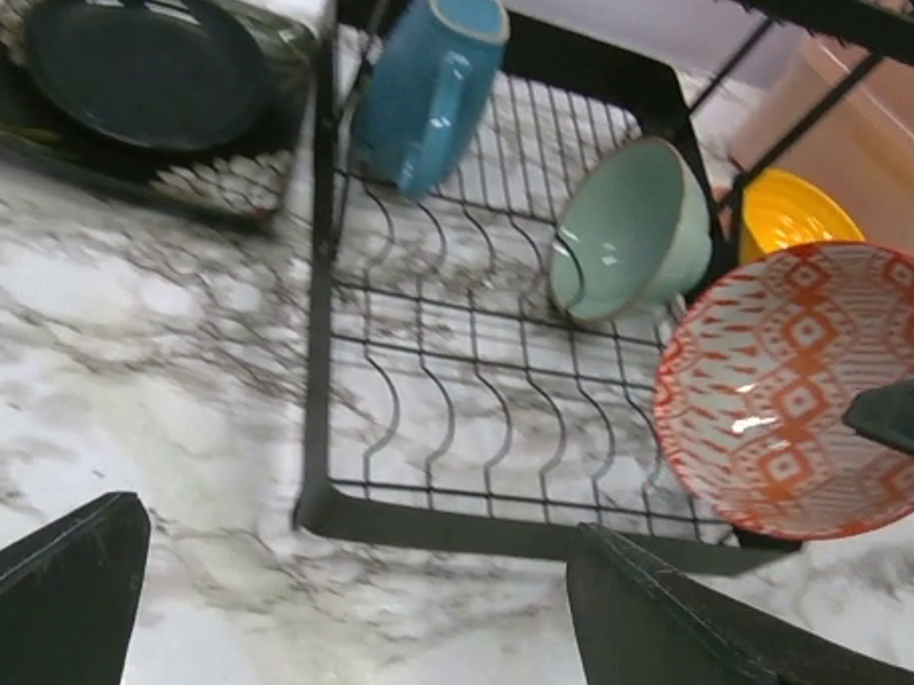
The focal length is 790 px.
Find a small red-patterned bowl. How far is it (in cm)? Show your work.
Pixel: (812, 324)
Edges: (768, 535), (864, 243)
Apparent size = sqrt((864 - 768)**2 + (535 - 243)**2) = 307 px
Physical size ~ 11.9 cm
Depth = focal length * physical size / apparent size = 790 * 11.9 / 307 = 30.6 cm
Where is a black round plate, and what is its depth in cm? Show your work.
Pixel: (147, 63)
Edges: (24, 26), (268, 100)
Apparent size = sqrt((268 - 24)**2 + (100 - 26)**2) = 255 px
Physical size ~ 15.1 cm
Depth = focal length * physical size / apparent size = 790 * 15.1 / 255 = 46.8 cm
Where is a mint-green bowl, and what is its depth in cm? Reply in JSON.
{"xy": [635, 244], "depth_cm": 51.1}
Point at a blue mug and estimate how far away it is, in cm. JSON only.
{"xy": [424, 101], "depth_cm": 45.8}
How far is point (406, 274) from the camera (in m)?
0.520
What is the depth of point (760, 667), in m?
0.079
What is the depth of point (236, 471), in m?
0.421
